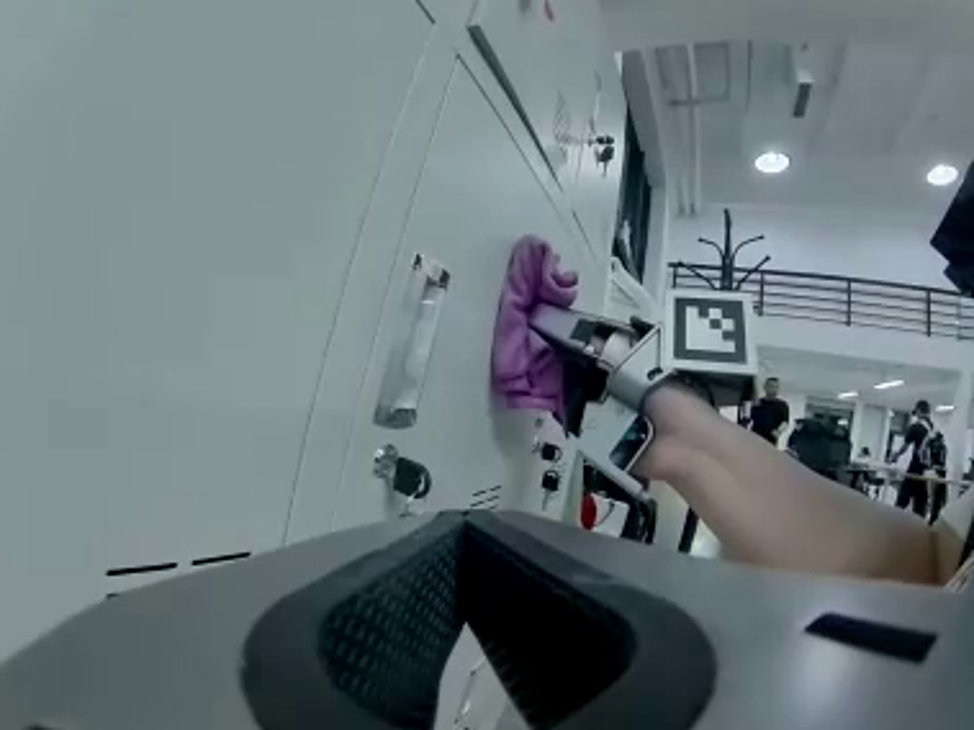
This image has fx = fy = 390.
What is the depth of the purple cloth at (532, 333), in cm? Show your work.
Actual size ≈ 15.8 cm
Edge pixels: (523, 408), (544, 239)
Size in the image = sqrt((544 - 523)^2 + (408 - 239)^2) = 170 px
Distance from the camera = focal length * actual size / size in the image = 390 * 15.8 / 170 = 36.2 cm
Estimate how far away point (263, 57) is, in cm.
13.3
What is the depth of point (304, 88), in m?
0.153
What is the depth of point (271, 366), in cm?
16.0
